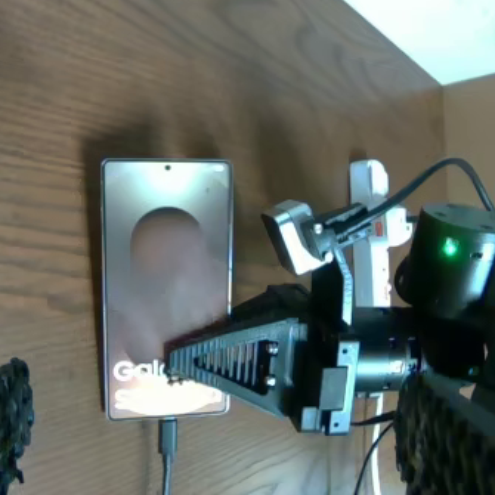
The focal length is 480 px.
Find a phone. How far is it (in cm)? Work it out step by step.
Location: (164, 194)
Endpoints: (167, 160), (167, 415)
Span in pixels = 415 − 160 = 255 px
Real span ≈ 16.2 cm
Depth = focal length × real span ÷ span in pixels = 480 × 16.2 ÷ 255 = 30.5 cm
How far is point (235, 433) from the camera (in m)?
0.40
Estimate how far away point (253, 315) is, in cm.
30.1
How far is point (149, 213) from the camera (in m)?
0.29
